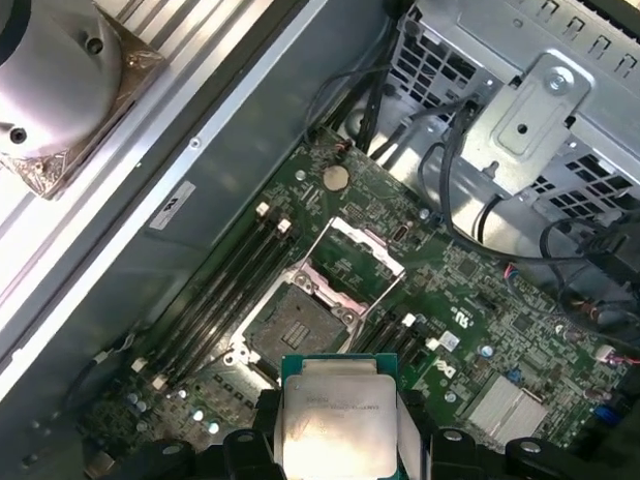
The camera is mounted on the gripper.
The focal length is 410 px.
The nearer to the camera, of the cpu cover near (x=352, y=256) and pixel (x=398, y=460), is pixel (x=398, y=460).
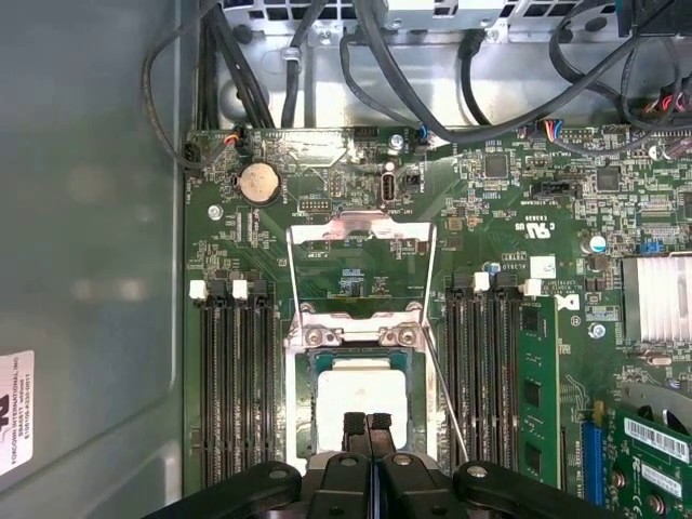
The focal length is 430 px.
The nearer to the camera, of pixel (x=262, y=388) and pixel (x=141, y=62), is pixel (x=141, y=62).
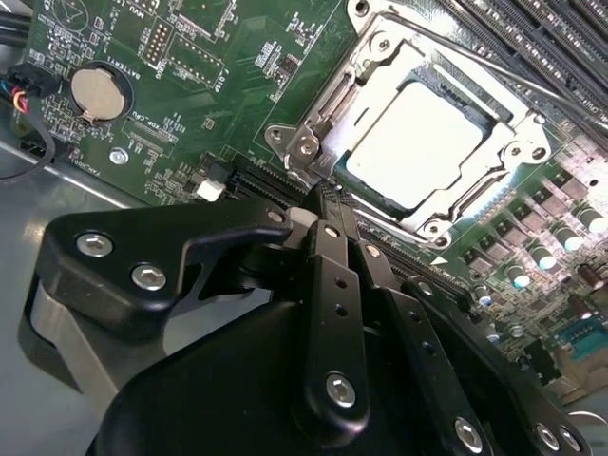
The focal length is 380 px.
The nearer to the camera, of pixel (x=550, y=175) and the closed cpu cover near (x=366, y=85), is the closed cpu cover near (x=366, y=85).
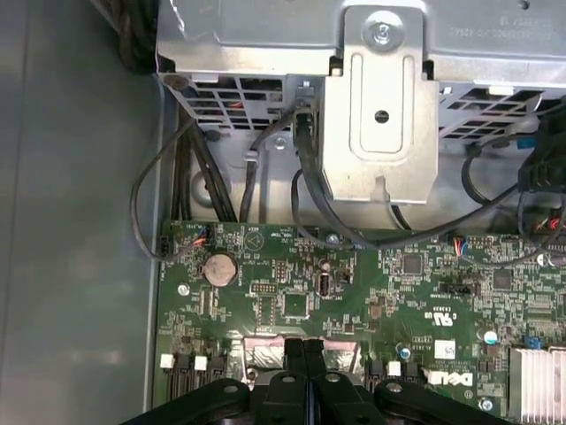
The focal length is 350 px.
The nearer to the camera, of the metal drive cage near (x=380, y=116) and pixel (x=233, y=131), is the metal drive cage near (x=380, y=116).
